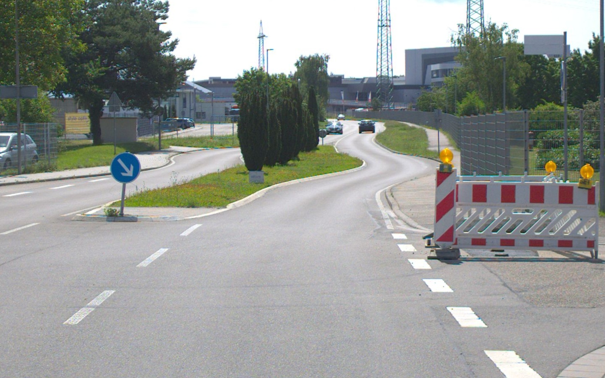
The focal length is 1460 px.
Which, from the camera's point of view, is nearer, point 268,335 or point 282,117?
point 268,335

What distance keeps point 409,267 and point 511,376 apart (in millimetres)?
8545

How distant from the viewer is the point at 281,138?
55385 millimetres

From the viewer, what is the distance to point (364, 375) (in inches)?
396

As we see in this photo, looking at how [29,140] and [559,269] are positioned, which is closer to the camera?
[559,269]

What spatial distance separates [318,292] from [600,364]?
518 centimetres

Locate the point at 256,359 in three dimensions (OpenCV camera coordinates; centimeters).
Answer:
(-34, 124, 1064)

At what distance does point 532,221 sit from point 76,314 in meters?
13.0

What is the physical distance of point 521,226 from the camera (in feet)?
80.7

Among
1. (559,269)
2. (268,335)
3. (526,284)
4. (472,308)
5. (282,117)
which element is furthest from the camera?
(282,117)

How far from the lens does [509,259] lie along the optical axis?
20.3 meters

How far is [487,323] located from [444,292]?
8.71 ft

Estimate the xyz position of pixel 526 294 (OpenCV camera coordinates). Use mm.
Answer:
(2383, 1110, 15542)

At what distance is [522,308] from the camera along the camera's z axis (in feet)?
46.1

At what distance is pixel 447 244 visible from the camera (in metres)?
22.4

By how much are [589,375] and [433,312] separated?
144 inches

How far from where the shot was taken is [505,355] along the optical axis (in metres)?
11.0

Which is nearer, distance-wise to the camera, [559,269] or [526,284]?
[526,284]

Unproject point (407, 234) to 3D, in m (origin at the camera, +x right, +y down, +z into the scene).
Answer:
(1.81, 0.78, 24.98)

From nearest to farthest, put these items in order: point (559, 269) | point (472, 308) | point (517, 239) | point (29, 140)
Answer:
1. point (472, 308)
2. point (559, 269)
3. point (517, 239)
4. point (29, 140)

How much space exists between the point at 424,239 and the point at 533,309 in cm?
996

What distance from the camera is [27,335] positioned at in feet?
38.3

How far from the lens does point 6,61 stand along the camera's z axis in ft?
230
